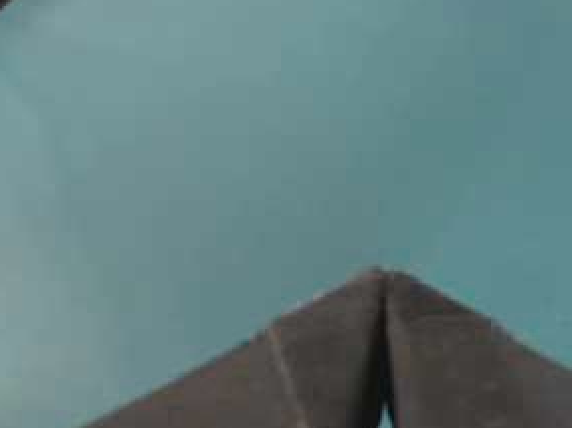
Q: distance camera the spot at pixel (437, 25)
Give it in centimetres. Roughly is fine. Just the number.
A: 37
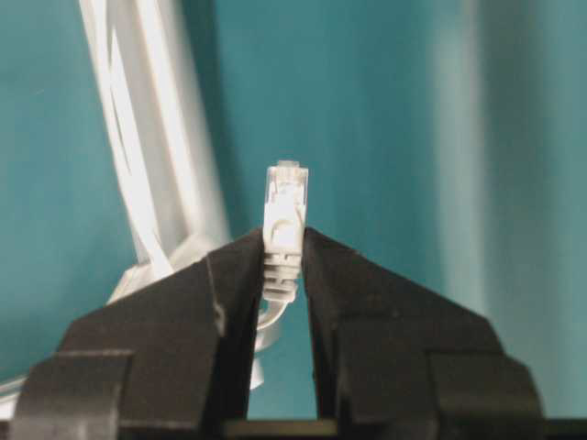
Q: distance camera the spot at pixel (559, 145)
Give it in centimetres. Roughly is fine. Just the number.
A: 36
